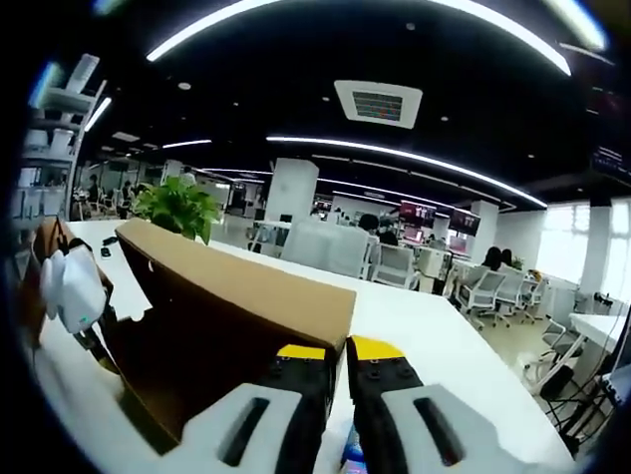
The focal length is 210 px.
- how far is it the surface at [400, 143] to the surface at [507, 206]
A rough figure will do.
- I get 3.8 metres.
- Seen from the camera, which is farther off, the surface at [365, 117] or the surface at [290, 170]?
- My answer is the surface at [290, 170].
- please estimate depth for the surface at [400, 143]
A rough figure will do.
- Around 3.2 metres.
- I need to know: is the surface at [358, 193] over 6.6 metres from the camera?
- No
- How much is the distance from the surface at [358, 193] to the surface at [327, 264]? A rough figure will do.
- Estimated: 3.7 metres.
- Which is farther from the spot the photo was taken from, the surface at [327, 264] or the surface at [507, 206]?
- Probably the surface at [507, 206].
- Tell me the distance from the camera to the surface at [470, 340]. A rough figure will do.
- 0.5 metres.
